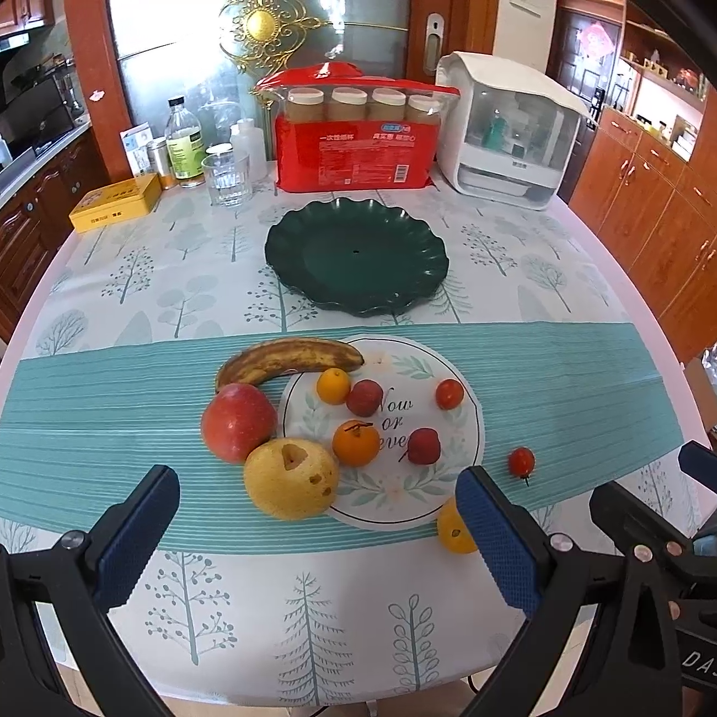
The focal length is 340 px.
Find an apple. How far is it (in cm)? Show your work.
Location: (240, 419)
Edges: (209, 449), (264, 394)
Span in the image = √((264 − 209)² + (449 − 394)²) = 78 px
Physical span ≈ 6.3 cm
Distance from the camera = focal length × physical span / span in the image = 340 × 6.3 / 78 = 27.5 cm
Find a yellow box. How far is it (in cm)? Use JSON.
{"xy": [133, 197], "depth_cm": 49.7}
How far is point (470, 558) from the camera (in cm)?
24.1
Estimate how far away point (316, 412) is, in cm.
32.0
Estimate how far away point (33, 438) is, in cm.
30.0
